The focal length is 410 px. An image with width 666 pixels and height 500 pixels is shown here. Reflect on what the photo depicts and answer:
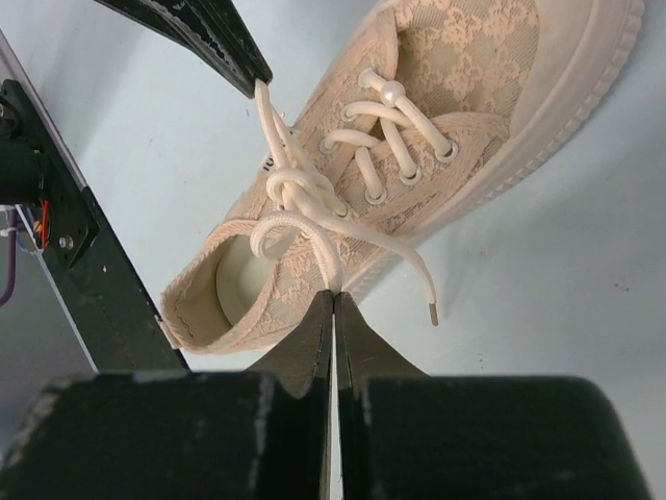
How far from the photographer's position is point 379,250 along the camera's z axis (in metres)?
0.177

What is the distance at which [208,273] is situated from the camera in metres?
0.222

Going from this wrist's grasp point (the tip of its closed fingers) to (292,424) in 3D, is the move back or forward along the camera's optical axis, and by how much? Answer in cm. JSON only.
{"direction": "back", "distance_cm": 10.3}

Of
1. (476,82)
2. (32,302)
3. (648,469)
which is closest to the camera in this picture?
(476,82)

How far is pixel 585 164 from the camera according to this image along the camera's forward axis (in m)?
0.176

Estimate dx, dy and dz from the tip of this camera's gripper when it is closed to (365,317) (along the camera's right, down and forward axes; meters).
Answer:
(0.018, 0.022, 0.094)

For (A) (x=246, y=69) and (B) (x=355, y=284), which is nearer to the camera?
(A) (x=246, y=69)

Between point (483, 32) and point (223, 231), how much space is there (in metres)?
0.135

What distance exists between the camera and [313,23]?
23.3cm

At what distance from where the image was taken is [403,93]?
157 millimetres

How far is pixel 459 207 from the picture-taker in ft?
0.568

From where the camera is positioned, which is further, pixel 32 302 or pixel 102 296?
pixel 32 302

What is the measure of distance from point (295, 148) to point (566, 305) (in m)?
0.142

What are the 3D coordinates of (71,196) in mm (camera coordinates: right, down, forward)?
(-248, -52, 375)

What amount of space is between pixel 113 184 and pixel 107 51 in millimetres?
109

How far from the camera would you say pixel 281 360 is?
0.276ft

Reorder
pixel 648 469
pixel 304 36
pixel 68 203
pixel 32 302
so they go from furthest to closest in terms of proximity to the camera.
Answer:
pixel 32 302
pixel 68 203
pixel 304 36
pixel 648 469

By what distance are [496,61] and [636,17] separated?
48 millimetres

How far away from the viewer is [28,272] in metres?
0.454

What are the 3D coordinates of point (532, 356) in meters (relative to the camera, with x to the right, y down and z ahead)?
(0.096, 0.052, 0.199)

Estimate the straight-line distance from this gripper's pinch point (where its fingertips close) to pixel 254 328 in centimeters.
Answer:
5.8

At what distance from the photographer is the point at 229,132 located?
0.278 m

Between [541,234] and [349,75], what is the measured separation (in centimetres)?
11.4

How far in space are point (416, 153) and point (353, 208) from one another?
33 mm

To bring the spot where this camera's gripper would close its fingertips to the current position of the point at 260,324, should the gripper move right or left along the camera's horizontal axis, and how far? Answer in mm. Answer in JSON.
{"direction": "left", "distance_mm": 35}

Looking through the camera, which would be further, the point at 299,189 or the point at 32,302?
the point at 32,302

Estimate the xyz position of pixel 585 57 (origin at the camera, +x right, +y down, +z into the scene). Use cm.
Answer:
(8.3, -6.5, 13.5)
